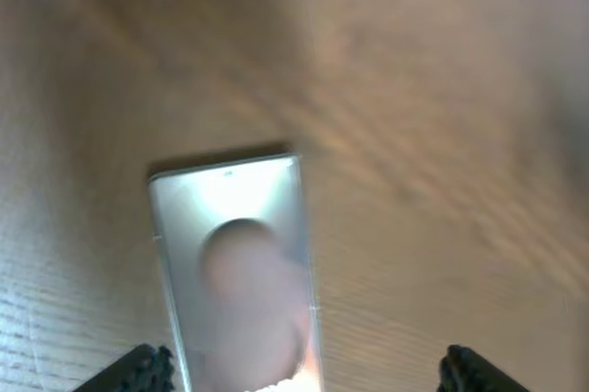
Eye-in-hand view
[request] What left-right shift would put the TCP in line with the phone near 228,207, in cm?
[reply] left by 3.8 cm
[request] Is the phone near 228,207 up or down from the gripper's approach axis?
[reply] down
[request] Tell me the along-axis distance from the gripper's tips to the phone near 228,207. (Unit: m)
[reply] 0.127 m
